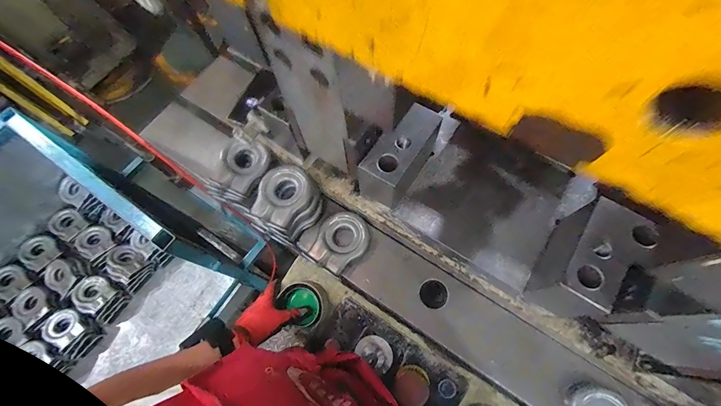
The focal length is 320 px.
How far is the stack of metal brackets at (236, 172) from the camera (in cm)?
63.9
